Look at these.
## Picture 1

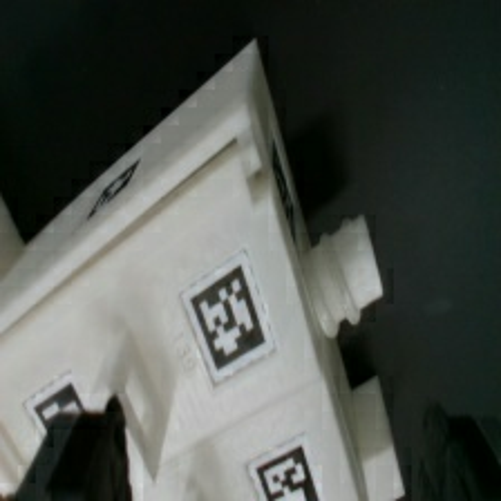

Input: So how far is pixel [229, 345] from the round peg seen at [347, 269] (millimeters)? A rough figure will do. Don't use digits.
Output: forty-nine millimetres
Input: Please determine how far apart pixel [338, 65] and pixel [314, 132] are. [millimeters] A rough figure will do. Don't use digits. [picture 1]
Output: nineteen millimetres
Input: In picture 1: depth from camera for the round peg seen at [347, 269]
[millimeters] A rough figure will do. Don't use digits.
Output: one hundred thirty-six millimetres
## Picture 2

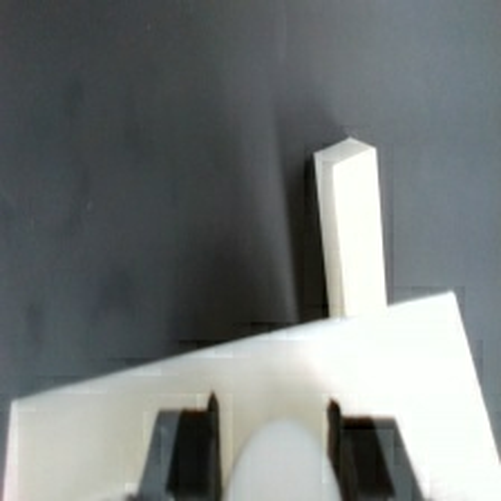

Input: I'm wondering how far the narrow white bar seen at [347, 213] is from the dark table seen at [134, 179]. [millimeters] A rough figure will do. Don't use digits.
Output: one hundred six millimetres
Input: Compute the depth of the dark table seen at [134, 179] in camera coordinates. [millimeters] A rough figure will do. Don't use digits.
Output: one hundred eighty millimetres
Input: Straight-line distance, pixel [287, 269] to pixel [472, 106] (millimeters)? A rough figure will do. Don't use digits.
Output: one hundred fifteen millimetres
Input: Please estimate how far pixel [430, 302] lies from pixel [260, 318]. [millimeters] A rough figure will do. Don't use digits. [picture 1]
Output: one hundred eight millimetres
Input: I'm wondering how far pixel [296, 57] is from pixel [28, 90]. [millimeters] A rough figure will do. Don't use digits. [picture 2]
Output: one hundred thirty millimetres
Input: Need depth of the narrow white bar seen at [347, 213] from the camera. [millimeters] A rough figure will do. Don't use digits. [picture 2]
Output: one hundred sixty-five millimetres
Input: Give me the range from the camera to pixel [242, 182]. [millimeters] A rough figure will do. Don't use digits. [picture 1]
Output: one hundred eight millimetres
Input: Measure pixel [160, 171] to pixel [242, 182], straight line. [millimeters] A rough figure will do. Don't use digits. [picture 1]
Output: twenty-six millimetres
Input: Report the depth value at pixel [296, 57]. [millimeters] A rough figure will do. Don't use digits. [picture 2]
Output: one hundred eighty-one millimetres
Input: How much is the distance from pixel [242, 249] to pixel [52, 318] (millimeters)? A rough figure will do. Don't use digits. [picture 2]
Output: one hundred one millimetres
